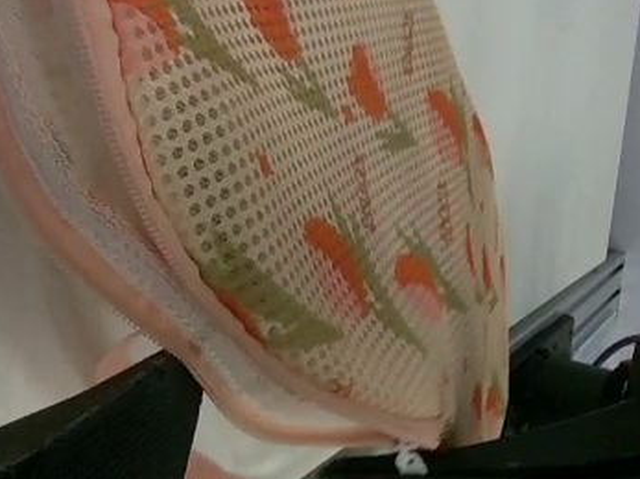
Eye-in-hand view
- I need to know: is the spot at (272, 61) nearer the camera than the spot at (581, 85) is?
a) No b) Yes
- b)
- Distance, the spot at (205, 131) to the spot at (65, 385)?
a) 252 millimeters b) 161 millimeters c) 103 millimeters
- c)
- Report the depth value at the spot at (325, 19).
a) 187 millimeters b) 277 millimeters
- a)
